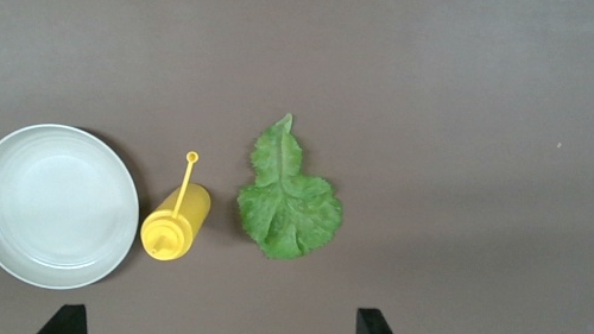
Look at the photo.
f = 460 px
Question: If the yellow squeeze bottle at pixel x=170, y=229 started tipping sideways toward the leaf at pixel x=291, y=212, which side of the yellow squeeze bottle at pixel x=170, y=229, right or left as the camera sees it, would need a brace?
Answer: right

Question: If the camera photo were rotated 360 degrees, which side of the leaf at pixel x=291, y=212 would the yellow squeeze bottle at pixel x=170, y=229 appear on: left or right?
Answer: left

